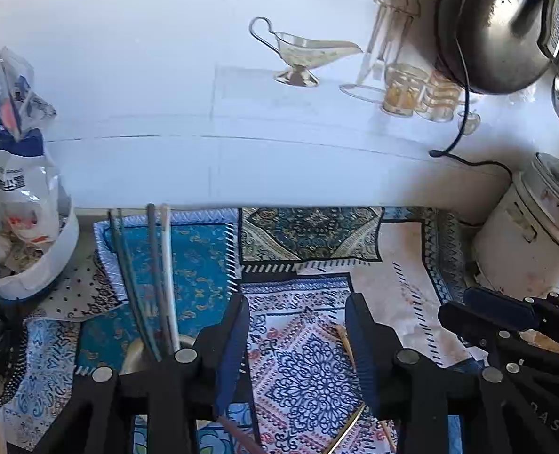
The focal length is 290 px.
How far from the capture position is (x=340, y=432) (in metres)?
0.272

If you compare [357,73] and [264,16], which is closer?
[264,16]

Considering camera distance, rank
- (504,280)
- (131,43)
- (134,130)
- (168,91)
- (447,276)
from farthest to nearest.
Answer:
(447,276), (504,280), (134,130), (168,91), (131,43)

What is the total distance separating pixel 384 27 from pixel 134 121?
1.072 feet

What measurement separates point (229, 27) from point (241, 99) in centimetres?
9.2

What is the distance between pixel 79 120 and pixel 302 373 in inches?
17.10

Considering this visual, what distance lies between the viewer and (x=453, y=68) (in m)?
0.269

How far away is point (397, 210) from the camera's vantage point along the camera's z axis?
47.8 centimetres

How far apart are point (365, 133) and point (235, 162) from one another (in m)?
0.183

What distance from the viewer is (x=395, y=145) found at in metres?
0.390

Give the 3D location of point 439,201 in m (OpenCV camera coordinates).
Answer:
(0.299, -0.048, 0.483)

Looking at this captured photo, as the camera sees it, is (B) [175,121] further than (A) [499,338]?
Yes

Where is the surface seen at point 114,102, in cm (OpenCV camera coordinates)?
(-20.8, -15.4, 29.5)

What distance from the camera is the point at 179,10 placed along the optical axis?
233 millimetres

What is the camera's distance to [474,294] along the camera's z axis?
0.519 ft

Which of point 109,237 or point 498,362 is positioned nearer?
point 498,362

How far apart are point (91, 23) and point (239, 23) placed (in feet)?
0.584

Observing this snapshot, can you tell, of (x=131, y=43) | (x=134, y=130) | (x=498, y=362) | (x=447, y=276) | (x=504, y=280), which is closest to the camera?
(x=498, y=362)

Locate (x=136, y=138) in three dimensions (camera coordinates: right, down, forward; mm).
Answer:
(-189, -116, 335)

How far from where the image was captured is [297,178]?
0.417 metres

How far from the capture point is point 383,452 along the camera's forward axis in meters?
0.252

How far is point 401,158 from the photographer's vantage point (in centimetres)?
40.7

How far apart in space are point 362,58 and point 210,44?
17.8 centimetres
